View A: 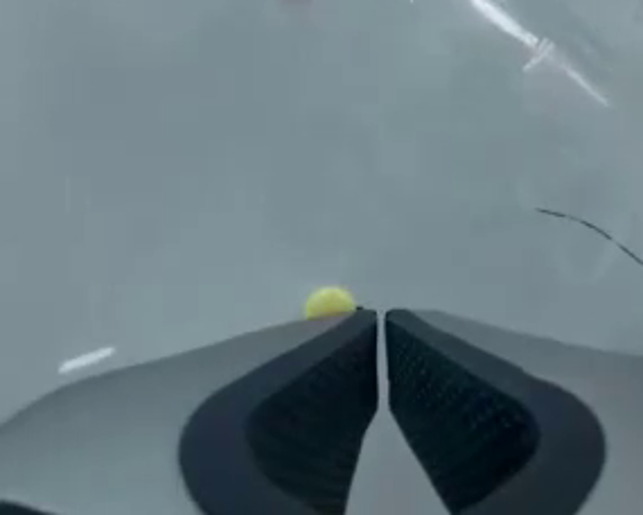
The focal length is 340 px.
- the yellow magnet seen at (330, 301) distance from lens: 158 millimetres
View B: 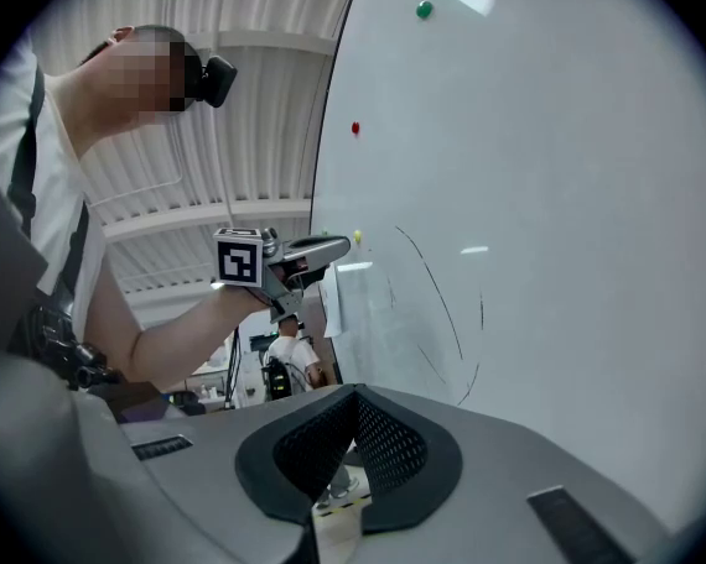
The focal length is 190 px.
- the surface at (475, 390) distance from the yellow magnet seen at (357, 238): 304 millimetres
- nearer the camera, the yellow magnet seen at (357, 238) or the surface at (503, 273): The surface at (503, 273)
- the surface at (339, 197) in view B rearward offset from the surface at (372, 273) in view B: 94 millimetres
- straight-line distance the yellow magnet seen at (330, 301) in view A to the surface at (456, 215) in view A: 76 millimetres
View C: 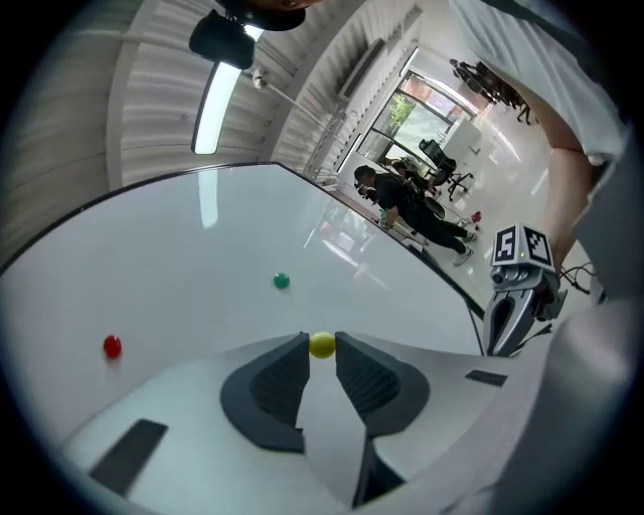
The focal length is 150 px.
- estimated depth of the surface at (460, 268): 1231 millimetres
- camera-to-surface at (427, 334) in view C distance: 240 millimetres
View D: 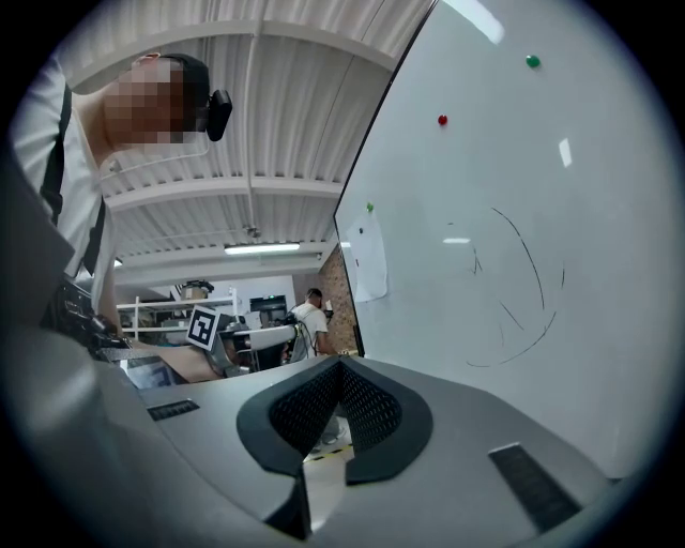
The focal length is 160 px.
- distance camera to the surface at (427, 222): 328 millimetres
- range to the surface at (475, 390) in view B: 144 millimetres
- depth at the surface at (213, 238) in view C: 193 millimetres
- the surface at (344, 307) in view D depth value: 3166 millimetres
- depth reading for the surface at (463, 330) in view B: 156 millimetres
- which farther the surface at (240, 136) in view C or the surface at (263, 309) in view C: The surface at (240, 136) in view C
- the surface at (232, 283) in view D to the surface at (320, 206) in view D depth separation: 1203 millimetres
